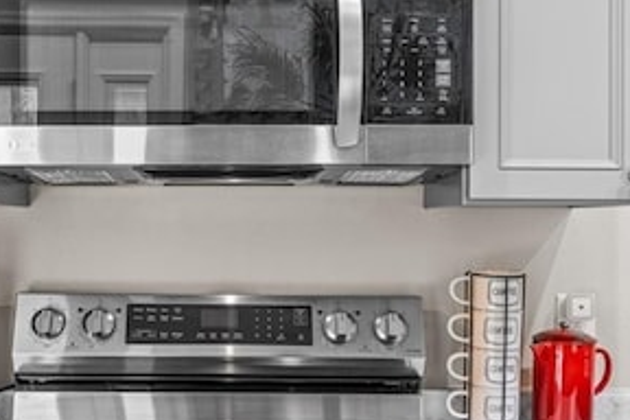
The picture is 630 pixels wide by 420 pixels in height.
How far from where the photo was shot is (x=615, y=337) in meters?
1.92

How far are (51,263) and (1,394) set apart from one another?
286mm

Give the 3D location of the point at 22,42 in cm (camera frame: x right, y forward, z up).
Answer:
(-47, 145, 27)

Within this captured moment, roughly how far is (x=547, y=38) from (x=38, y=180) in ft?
3.13

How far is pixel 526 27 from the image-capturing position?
156cm

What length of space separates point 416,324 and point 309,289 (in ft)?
0.77

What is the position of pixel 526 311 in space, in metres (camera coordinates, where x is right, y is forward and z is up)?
(0.44, 1.91, -0.21)

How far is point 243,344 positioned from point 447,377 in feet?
1.46

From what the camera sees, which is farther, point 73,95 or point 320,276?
point 320,276

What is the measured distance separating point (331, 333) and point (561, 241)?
0.53 m

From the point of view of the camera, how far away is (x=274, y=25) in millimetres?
1476

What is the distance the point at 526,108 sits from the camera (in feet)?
5.12

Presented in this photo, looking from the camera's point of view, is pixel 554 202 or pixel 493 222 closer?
pixel 554 202

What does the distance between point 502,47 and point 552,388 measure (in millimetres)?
642

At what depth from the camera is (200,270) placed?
1861mm

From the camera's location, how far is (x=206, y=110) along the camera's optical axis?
1.46 m

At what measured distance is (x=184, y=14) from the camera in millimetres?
1471

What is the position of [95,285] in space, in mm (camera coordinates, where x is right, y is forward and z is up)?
(-454, 1840, -156)

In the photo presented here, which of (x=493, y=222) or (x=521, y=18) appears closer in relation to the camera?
(x=521, y=18)

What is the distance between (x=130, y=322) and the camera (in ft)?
5.74

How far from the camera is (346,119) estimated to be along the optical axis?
4.81 ft
